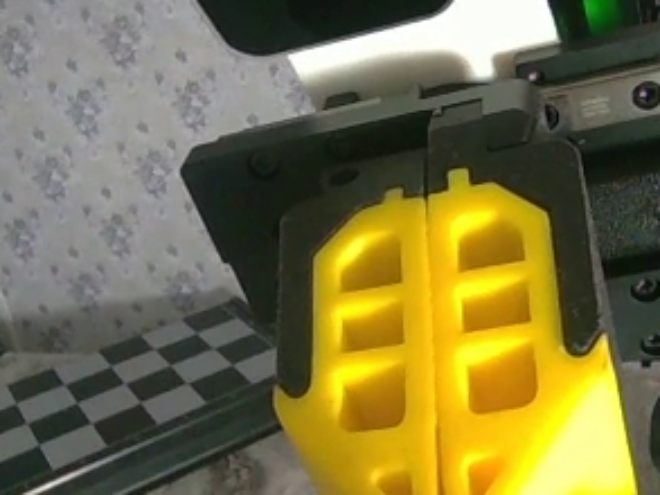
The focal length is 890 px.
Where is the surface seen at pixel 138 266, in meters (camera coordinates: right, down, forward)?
(-0.196, 0.020, 0.948)

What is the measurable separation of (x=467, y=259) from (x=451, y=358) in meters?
0.02

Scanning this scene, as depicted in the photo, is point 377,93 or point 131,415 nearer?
point 377,93

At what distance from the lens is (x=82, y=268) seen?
97.3 centimetres

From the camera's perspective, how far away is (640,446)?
24.46 inches

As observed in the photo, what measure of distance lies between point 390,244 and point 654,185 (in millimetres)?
56

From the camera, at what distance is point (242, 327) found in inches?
32.15

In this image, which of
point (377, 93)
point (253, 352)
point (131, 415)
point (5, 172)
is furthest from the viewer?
point (5, 172)

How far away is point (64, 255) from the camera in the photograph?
97.4cm

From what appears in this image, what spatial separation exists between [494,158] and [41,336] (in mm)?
958

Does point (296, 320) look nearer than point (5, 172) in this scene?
Yes

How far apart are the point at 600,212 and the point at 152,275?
0.82 meters

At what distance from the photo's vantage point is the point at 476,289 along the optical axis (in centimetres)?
13.2

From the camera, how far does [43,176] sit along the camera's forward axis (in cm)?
93.9

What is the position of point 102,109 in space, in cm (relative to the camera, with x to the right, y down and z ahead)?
(-21.7, -13.4, 88.4)

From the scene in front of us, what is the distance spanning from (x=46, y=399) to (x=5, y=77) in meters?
0.34

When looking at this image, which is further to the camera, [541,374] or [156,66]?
[156,66]

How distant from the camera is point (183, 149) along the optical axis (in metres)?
0.88

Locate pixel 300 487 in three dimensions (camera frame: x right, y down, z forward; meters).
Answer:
(-0.020, 0.175, 0.651)

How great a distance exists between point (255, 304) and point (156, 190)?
73.6 cm

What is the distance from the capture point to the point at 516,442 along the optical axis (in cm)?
11.5

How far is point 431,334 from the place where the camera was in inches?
5.14

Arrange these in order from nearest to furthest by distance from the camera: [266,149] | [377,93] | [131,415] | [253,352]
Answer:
[266,149]
[377,93]
[131,415]
[253,352]
